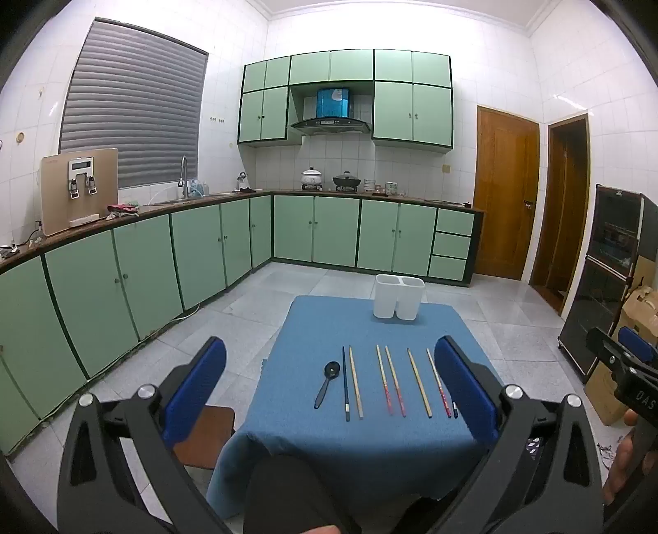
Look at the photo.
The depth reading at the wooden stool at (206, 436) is 1.9ft.
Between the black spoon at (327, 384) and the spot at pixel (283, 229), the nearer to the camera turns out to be the black spoon at (327, 384).
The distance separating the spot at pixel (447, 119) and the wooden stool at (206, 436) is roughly 9.2ft.
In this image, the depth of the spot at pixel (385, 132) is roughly 7.0ft.
